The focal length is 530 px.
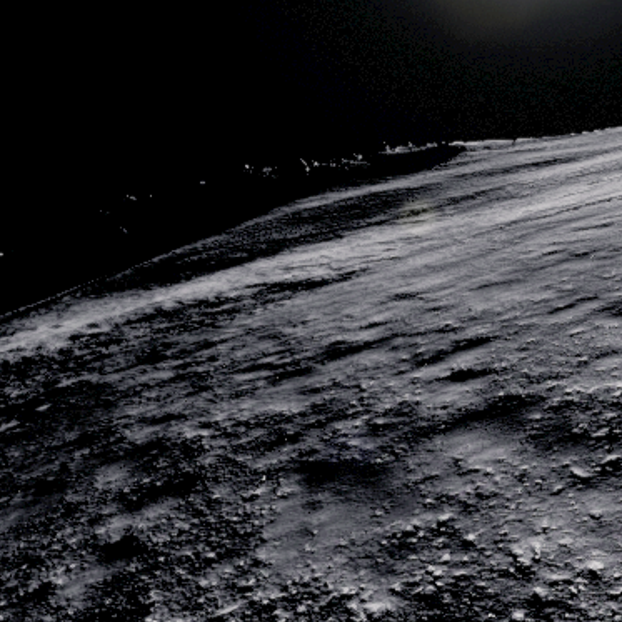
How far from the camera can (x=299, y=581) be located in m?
4.05

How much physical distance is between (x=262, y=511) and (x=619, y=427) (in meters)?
3.36

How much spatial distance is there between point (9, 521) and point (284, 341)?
579cm

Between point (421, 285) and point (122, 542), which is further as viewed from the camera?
point (421, 285)

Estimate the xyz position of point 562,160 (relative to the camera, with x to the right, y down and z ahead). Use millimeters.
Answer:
(23268, -13795, 46401)

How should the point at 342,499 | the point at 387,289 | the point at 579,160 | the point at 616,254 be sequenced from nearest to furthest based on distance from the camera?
the point at 342,499
the point at 616,254
the point at 387,289
the point at 579,160

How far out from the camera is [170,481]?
276 inches

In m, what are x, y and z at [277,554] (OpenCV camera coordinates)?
(-0.25, 2.03, 4.50)

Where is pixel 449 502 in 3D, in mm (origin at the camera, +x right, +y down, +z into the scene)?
(1110, 1522, 4084)

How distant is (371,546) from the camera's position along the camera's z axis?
4.04 m

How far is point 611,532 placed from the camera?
3.06 m

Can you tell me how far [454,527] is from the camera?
12.4 ft

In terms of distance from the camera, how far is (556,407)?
183 inches

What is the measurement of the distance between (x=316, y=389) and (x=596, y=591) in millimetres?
5498

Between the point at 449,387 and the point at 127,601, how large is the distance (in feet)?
12.4

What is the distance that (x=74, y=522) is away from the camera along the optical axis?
23.4 ft

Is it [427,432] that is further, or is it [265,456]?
[265,456]

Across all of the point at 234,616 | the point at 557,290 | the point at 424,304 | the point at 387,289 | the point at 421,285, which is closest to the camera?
the point at 234,616

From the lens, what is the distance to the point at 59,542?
22.1 ft

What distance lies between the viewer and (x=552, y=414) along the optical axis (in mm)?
4566

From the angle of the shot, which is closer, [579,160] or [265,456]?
[265,456]

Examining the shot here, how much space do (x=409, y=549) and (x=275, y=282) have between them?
20.8m

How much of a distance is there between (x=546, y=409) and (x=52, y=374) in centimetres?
1896
